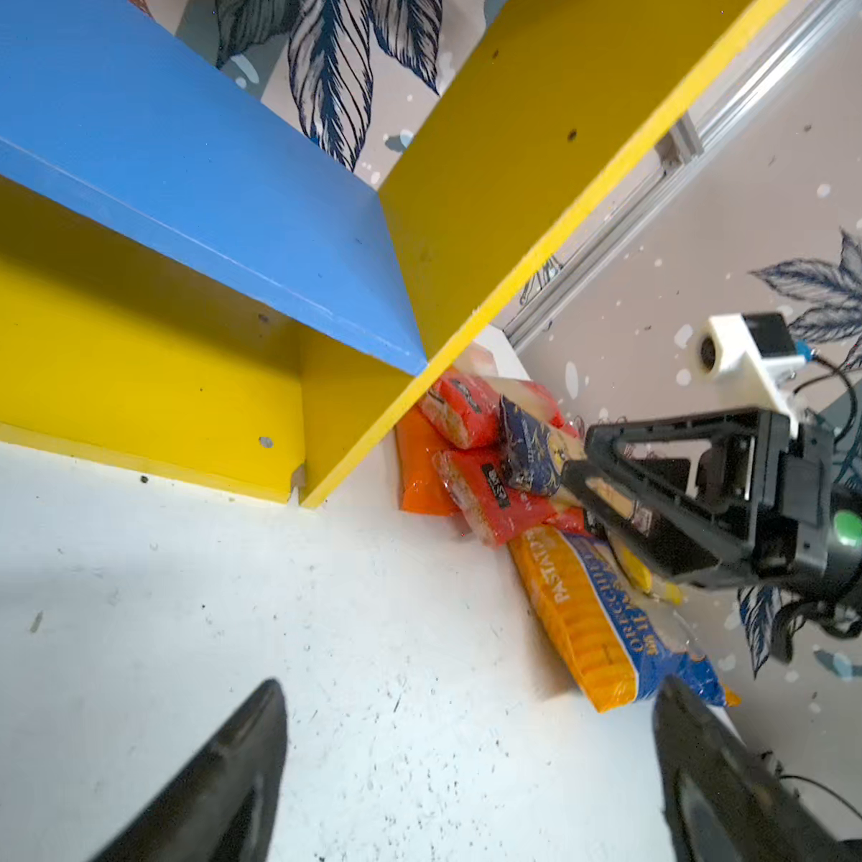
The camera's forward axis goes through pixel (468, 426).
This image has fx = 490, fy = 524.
Determine the vector, in cm, from the camera's origin to the blue-labelled spaghetti pack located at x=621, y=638, with components along x right, y down, z forward.

(13.3, 17.7, 41.9)

